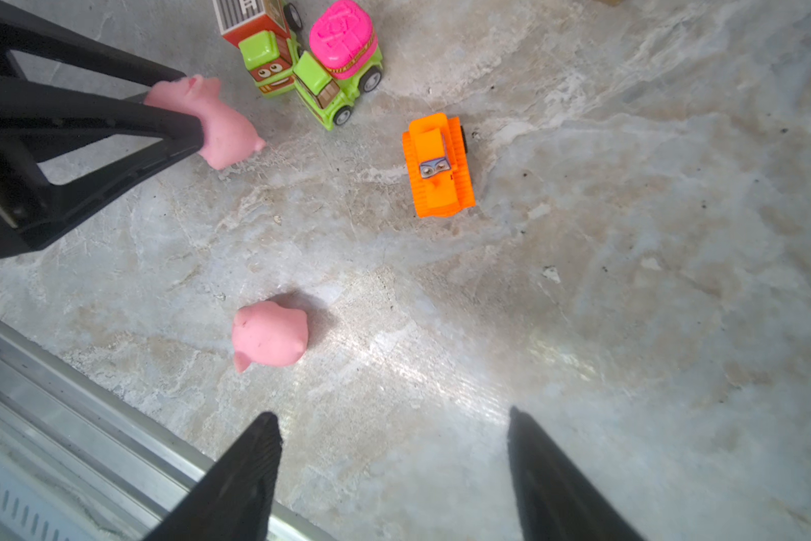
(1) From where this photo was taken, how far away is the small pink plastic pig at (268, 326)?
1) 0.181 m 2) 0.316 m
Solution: 1)
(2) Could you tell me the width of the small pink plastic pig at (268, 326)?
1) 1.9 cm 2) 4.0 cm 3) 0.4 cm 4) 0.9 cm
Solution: 2)
